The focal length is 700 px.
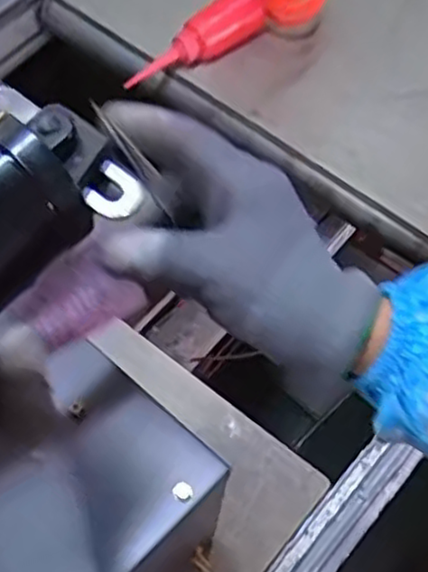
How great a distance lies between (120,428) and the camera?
1.584 ft

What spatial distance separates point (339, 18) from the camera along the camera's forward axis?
0.849 m

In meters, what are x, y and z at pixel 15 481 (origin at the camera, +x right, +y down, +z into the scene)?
(-0.077, 0.075, 0.262)

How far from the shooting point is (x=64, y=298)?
1.116ft

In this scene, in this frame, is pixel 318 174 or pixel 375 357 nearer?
pixel 375 357

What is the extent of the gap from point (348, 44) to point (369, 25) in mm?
42

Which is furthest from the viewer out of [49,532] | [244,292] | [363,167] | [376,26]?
[376,26]

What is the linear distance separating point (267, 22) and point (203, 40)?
0.286ft

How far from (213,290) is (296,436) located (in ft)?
0.977

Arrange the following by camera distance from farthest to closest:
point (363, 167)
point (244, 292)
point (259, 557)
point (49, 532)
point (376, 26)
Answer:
1. point (376, 26)
2. point (363, 167)
3. point (259, 557)
4. point (244, 292)
5. point (49, 532)

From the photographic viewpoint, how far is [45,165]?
8.76 inches

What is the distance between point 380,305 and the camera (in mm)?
334

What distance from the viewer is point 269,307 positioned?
0.317 m

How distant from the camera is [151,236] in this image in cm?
32.9

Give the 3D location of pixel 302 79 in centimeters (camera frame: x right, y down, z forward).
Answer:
(9.2, -21.3, 79.5)

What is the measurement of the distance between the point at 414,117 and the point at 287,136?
0.135 metres

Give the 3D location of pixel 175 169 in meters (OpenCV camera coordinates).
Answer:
(-0.018, -0.053, 0.345)

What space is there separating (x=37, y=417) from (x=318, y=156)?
52.7cm

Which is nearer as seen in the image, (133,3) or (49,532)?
(49,532)

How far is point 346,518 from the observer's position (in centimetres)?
56.0

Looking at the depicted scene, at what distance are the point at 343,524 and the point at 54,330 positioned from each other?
1.093 ft

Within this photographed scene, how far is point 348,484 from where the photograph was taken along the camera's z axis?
0.574 m
